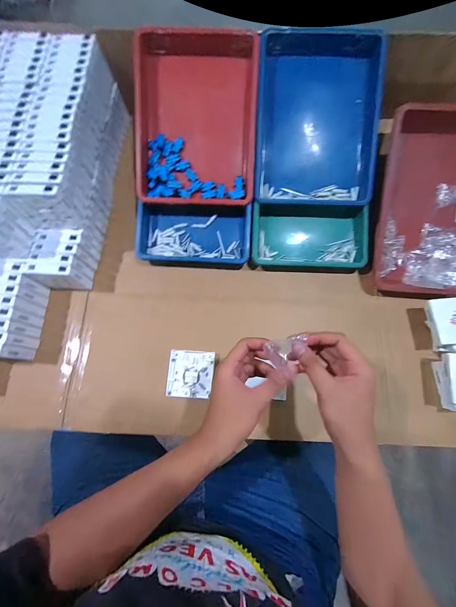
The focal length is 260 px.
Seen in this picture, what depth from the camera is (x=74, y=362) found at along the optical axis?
523 mm

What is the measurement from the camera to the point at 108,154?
0.594m

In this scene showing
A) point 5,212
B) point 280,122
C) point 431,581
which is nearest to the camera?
point 5,212

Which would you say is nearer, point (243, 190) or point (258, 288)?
point (243, 190)

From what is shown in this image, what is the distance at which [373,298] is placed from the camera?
1.820ft

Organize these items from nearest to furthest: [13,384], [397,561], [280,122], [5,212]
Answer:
[397,561] < [5,212] < [13,384] < [280,122]

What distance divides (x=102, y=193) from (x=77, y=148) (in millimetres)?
105

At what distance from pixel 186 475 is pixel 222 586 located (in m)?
0.100

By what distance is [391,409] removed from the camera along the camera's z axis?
498mm

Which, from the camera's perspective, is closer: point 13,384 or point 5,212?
point 5,212

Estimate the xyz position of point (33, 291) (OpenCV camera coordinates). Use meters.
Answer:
(-0.378, -0.023, 0.504)

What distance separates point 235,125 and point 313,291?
15.70 inches

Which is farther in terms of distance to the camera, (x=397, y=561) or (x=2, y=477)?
(x=2, y=477)

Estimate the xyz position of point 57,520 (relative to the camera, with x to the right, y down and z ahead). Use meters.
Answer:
(-0.197, 0.252, 0.300)

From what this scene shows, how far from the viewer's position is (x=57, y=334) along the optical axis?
1.746 feet

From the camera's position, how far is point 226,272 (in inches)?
24.58

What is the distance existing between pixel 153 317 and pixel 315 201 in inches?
16.94

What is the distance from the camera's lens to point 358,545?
0.296m

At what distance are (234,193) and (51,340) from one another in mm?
490

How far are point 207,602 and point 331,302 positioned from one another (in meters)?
0.525

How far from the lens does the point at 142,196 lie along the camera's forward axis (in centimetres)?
53.1

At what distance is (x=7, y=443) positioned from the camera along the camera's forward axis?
1.105 meters

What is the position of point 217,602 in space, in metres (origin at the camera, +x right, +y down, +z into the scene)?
(-0.009, 0.263, 0.228)
